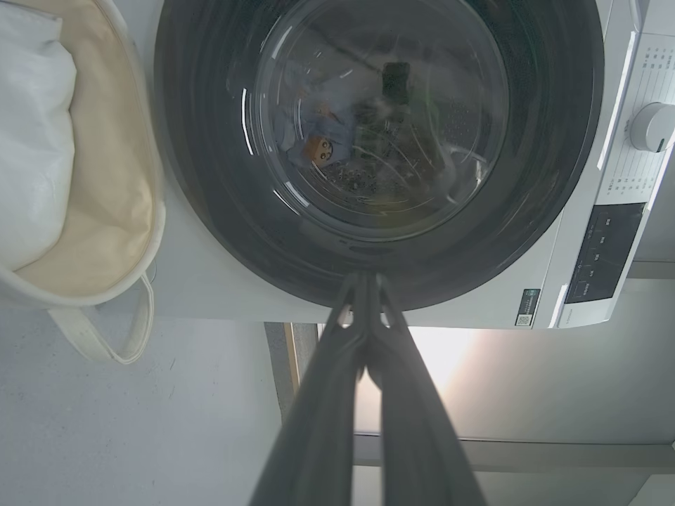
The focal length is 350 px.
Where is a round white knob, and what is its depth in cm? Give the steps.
Pixel: (655, 128)
Endpoints: (652, 151), (660, 103)
Size in pixels = √((660 - 652)² + (151 - 103)²) = 49 px
Physical size ≈ 6.3 cm
Depth = focal length × physical size / size in pixels = 350 × 6.3 / 49 = 45.0 cm
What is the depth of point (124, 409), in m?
0.675
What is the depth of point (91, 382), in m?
0.596
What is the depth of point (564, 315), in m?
0.522
